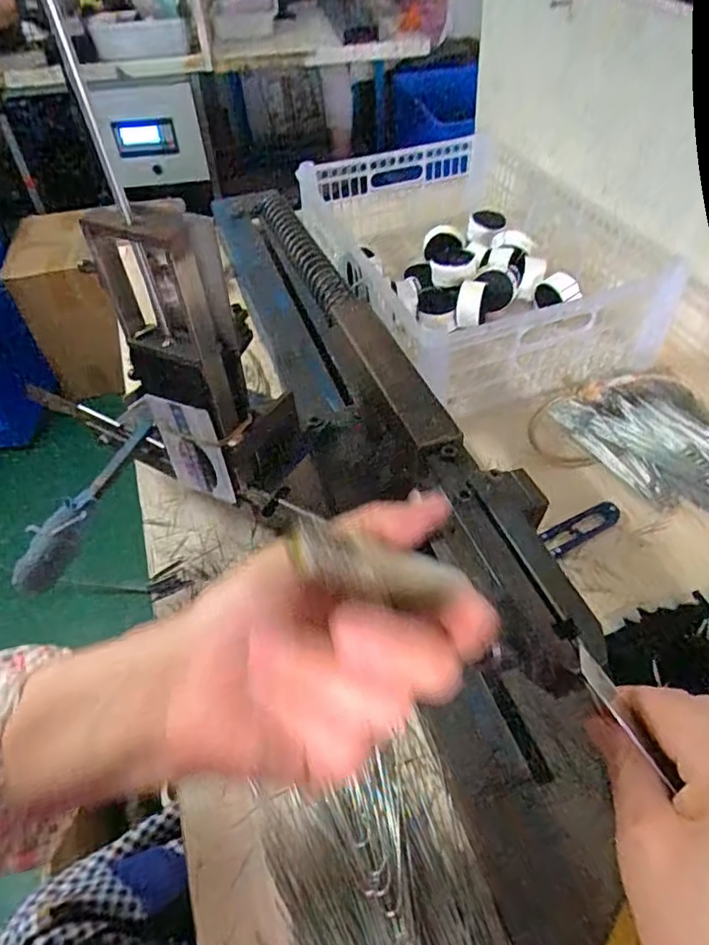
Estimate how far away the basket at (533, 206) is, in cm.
67.0
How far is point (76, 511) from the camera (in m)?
0.412
